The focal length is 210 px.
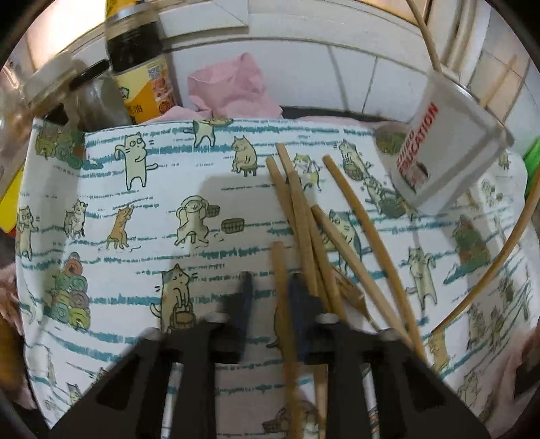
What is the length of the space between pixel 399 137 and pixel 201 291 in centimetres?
25.7

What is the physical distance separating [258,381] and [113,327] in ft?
0.335

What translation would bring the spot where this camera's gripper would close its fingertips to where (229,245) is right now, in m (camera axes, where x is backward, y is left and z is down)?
(-0.004, 0.026, -0.022)

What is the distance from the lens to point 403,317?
11.0 cm

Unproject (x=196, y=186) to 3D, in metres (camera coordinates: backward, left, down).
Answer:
(-0.157, 0.058, -0.031)

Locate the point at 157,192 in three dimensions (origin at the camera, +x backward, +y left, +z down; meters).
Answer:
(-0.152, 0.092, -0.028)

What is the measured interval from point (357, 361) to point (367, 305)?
72 mm

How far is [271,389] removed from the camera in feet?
0.300

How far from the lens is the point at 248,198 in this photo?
0.504 ft

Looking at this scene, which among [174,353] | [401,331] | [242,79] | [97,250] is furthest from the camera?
[242,79]

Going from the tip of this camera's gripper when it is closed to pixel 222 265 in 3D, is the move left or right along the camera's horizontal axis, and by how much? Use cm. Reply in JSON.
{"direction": "left", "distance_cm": 2.9}

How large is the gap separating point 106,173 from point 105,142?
0.028m

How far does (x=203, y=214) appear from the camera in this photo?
0.478 ft

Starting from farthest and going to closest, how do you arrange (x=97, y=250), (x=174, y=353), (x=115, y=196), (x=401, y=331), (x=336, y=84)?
1. (x=336, y=84)
2. (x=115, y=196)
3. (x=97, y=250)
4. (x=401, y=331)
5. (x=174, y=353)

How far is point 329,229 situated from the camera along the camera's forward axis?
0.454ft

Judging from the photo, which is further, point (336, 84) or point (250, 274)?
point (336, 84)

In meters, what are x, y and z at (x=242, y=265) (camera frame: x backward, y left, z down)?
(-0.128, 0.017, 0.025)

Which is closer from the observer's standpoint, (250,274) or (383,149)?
(250,274)

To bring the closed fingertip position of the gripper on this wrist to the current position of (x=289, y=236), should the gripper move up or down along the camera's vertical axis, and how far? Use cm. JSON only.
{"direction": "up", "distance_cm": 2.8}

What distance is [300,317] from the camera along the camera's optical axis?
3.18 inches

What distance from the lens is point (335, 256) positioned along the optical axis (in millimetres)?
132

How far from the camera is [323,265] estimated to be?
0.403 feet

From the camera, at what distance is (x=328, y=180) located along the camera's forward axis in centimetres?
16.5

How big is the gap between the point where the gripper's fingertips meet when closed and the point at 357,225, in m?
0.076

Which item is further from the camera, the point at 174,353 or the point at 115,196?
the point at 115,196

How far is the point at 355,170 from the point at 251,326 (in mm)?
153

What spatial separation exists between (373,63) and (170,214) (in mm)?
276
